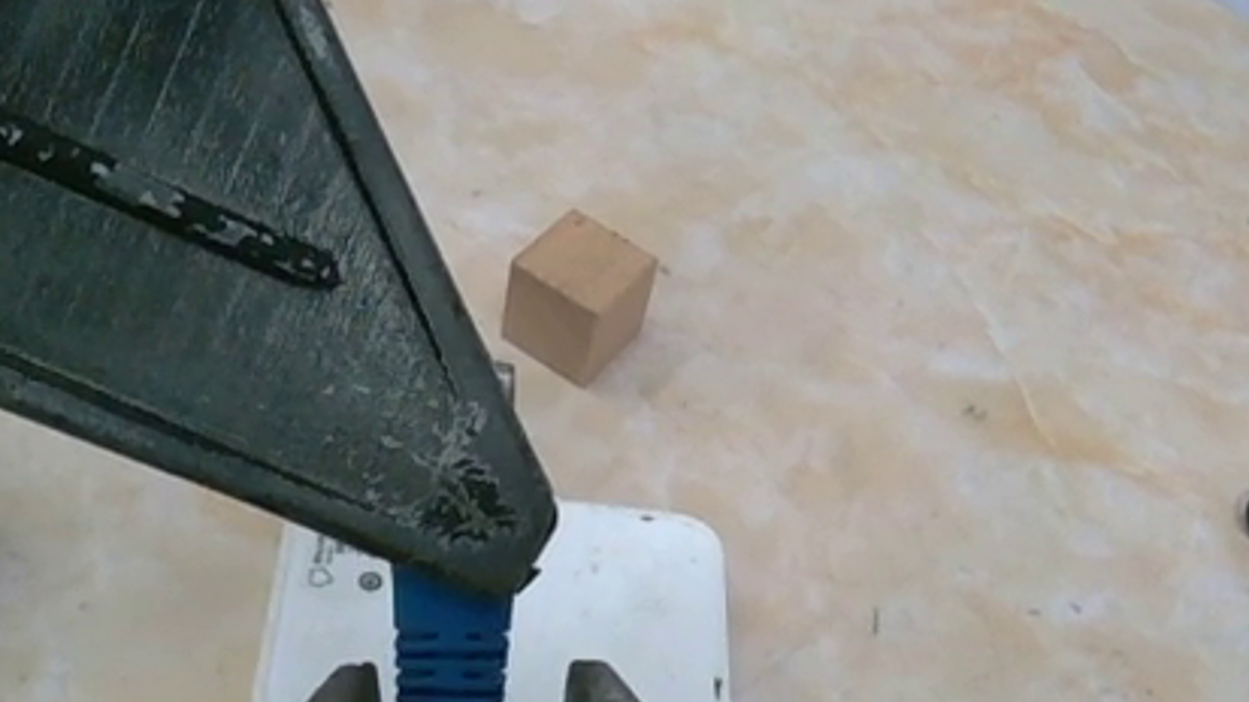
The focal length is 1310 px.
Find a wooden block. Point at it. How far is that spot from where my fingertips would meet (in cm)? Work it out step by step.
Where the fingertips would meet: pixel (477, 695), depth ~ 14.9 cm
Wooden block: pixel (579, 295), depth ~ 34.6 cm
Ahead = object depth - fingertip depth = 34.6 - 14.9 = 19.7 cm
Right of the fingertips ~ 2.2 cm
Down from the fingertips ~ -7.8 cm
Total distance = sqrt(ahead**2 + right**2 + down**2) = sqrt(19.7**2 + 2.2**2 + (-7.8)**2) = 21.3 cm
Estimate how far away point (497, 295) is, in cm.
38.5
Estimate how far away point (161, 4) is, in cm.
12.3
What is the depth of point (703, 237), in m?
0.409
